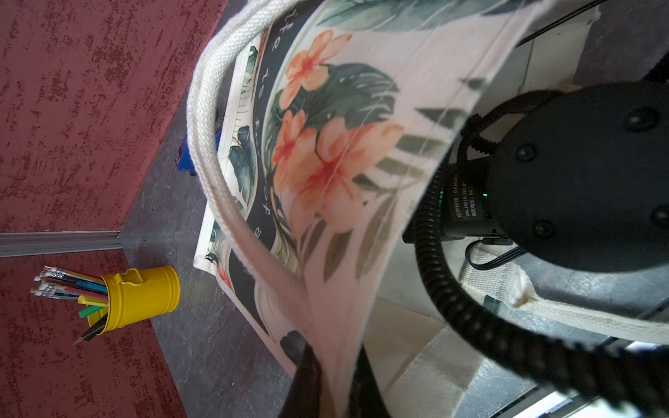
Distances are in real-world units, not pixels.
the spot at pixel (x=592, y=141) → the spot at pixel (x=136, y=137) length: 72.2 centimetres
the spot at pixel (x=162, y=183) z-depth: 54.0 centimetres
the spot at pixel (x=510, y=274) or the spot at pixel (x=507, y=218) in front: the spot at pixel (x=507, y=218)
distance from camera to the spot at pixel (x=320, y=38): 12.4 centimetres
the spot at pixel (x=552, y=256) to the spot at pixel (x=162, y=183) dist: 65.8 centimetres
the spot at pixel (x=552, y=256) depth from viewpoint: 8.5 centimetres
